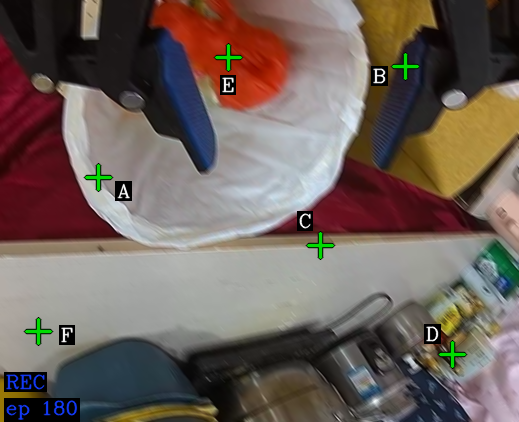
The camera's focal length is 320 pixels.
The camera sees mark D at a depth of 0.983 m.
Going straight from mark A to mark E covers 0.178 m.
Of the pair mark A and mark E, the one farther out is mark E.
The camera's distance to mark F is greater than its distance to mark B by 0.198 m.
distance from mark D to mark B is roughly 1.274 m
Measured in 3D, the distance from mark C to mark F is 0.355 m.
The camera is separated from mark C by 0.399 m.
